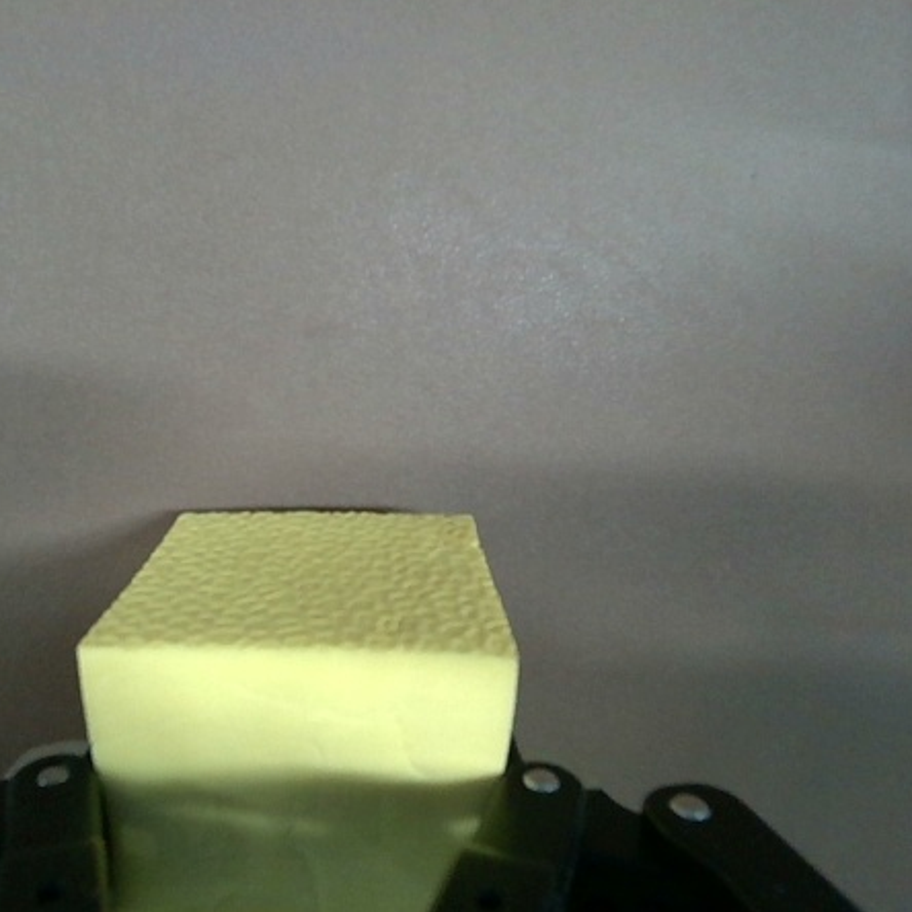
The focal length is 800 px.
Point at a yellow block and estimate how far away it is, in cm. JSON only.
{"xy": [300, 678], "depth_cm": 11.0}
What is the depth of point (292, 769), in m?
0.113
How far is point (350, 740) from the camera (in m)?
0.112
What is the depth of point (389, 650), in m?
0.109
